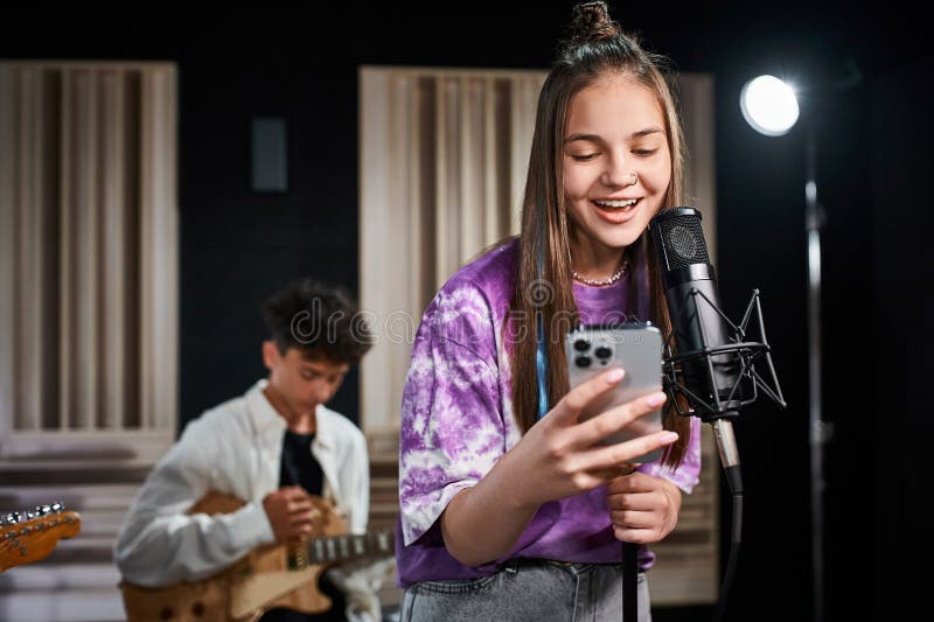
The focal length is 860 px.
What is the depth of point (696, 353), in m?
0.91
